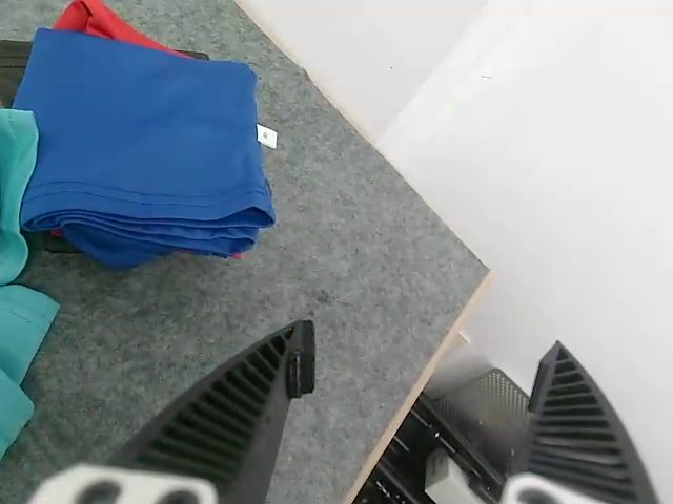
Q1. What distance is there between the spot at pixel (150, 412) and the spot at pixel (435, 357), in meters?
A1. Roughly 0.236 m.

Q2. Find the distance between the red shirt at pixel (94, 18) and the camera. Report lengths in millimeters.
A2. Roughly 330 mm.

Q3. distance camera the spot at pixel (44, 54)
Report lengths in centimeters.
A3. Roughly 30.0 cm.

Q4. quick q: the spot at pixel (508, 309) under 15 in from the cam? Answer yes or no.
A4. No.

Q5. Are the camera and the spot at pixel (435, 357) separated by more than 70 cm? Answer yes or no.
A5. No.

